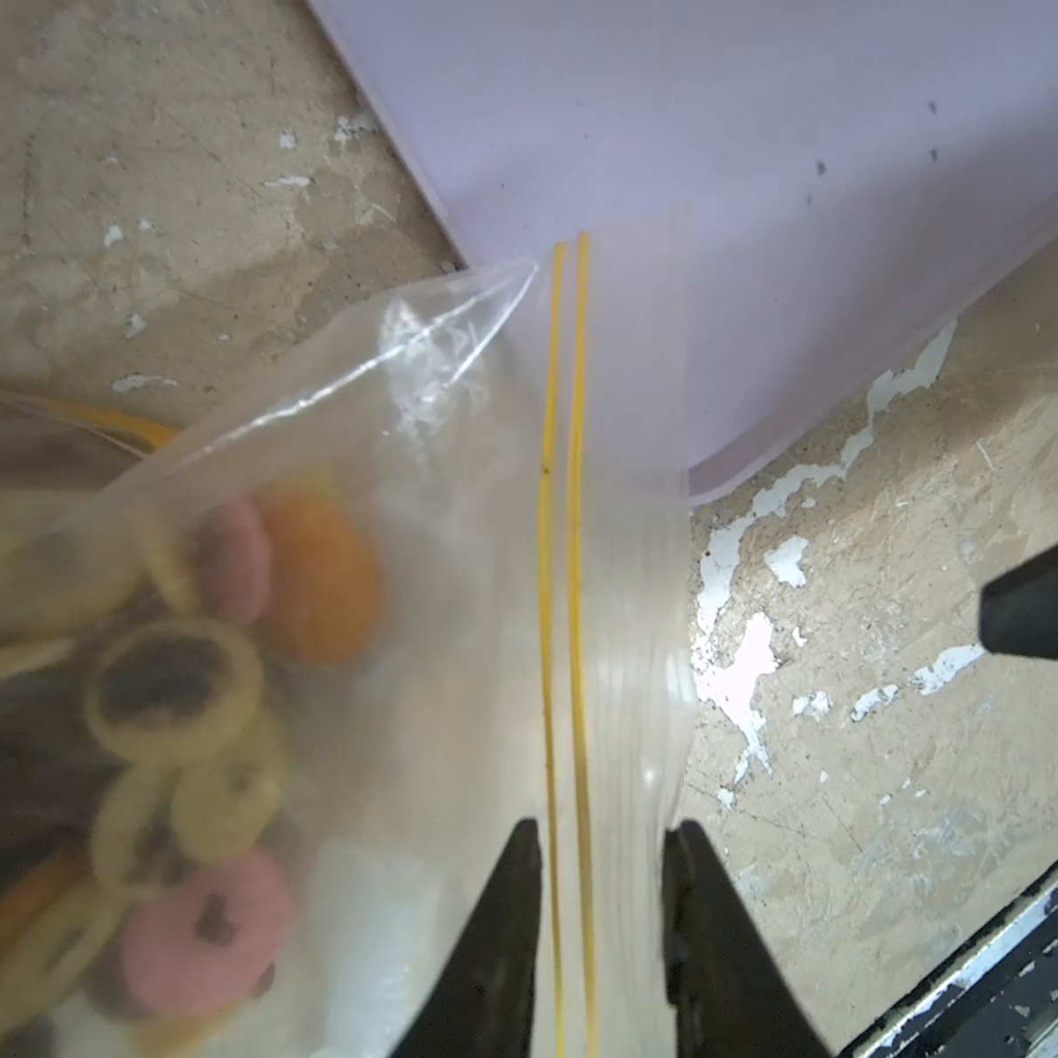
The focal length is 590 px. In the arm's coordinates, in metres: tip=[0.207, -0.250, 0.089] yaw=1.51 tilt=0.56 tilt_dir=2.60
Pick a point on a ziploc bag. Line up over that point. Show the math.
Ziploc bag: at (354, 651)
Spot straight below the gripper: (529, 716)
Error right in the image ≈ -0.046 m
Error up in the image ≈ 0.020 m
Image right, in the arm's axes = (cos(yaw), sin(yaw)) = (cos(1.51), sin(1.51)) = (0.061, 0.998)
Image up, in the arm's axes = (-sin(yaw), cos(yaw)) = (-0.998, 0.061)
Move = error right × image right + error up × image up = -0.046 × (0.061, 0.998) + 0.020 × (-0.998, 0.061) = (-0.023, -0.045) m
Target = tip + move = (0.207, -0.250) + (-0.023, -0.045) = (0.184, -0.295) m
Distance to move = √((-0.023)² + (-0.045)²) = 0.051 m
Lined up before moving (within 0.02 m)? 0.051 ≥ 0.02, so no
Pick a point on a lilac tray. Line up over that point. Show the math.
Lilac tray: at (883, 145)
Spot straight below the gripper: (529, 716)
Error right in the image ≈ 0.116 m
Error up in the image ≈ 0.169 m
Image right, in the arm's axes = (cos(yaw), sin(yaw)) = (cos(1.51), sin(1.51)) = (0.061, 0.998)
Image up, in the arm's axes = (-sin(yaw), cos(yaw)) = (-0.998, 0.061)
Move = error right × image right + error up × image up = 0.116 × (0.061, 0.998) + 0.169 × (-0.998, 0.061) = (-0.162, 0.126) m
Target = tip + move = (0.207, -0.250) + (-0.162, 0.126) = (0.045, -0.124) m
Distance to move = √((-0.162)² + 0.126²) = 0.205 m
Lined up before moving (within 0.02 m)? 0.205 ≥ 0.02, so no
